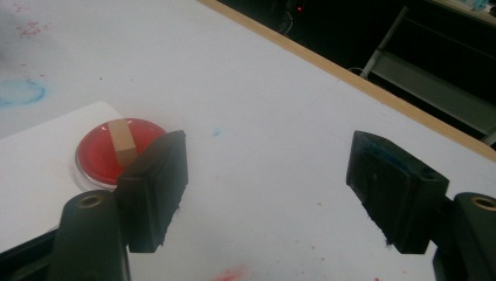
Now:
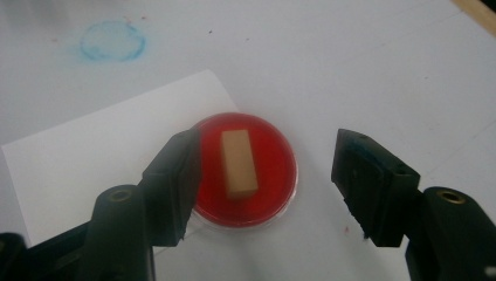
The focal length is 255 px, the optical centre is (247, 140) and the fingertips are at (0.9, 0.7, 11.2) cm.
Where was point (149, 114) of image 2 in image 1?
[52, 133]
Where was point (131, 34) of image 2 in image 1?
[32, 86]
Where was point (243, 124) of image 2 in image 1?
[125, 123]
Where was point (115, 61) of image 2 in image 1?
[18, 105]
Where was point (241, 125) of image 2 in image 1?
[123, 123]
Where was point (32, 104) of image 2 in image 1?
out of view
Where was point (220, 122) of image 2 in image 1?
[108, 125]
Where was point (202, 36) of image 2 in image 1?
[94, 82]
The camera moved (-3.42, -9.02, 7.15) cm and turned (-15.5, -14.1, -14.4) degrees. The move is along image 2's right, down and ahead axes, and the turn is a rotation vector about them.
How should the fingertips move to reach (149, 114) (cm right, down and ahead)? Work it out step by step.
Same point in image 1: (52, 133)
Lens distortion: small
With the camera's turn undone = (52, 133) rotated by (15.5, 14.1, 14.4) degrees = (143, 30)
Parallax in y = 30 - 114 = -84 px
Pixels from centre = 30 - 140 = -110 px
Depth = (focal length * move down - pixels from centre * move ahead) / parallax = (255 * (-9.02) - (-110) * 7.15) / (-84) = (-2300.1 - (-786.5)) / (-84) = -1513.6 / (-84) = 18.0 cm
Right of the camera = (x - centre x) * depth / focal length = (149 - 247) * 18.0 / 255 = -6.9 cm
Down from the camera = (y - centre y) * depth / focal length = (114 - 140) * 18.0 / 255 = -1.8 cm
From the fingertips = (right, down, depth) - fingertips = (-6.9, -1.8, 18.0) - (0.9, 0.7, 11.2) = (-7.8, -2.5, 6.8) cm
Between the fingers? no
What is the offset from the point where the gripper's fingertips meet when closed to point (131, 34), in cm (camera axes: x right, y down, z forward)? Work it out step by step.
Same point in image 1: (32, 86)
Lens distortion: small
With the camera's turn undone = (32, 86) rotated by (15.5, 14.1, 14.4) degrees = (131, -21)
Parallax in y = -21 - 34 = -55 px
Pixels from centre = -21 - 140 = -161 px
Depth = (focal length * move down - pixels from centre * move ahead) / parallax = (255 * (-9.02) - (-161) * 7.15) / (-55) = (-2300.1 - (-1151.15)) / (-55) = -1148.95 / (-55) = 20.9 cm
Right of the camera = (x - centre x) * depth / focal length = (131 - 247) * 20.9 / 255 = -9.5 cm
Down from the camera = (y - centre y) * depth / focal length = (34 - 140) * 20.9 / 255 = -8.7 cm
From the fingertips = (right, down, depth) - fingertips = (-9.5, -8.7, 20.9) - (0.9, 0.7, 11.2) = (-10.4, -9.4, 9.7) cm
Between the fingers? no
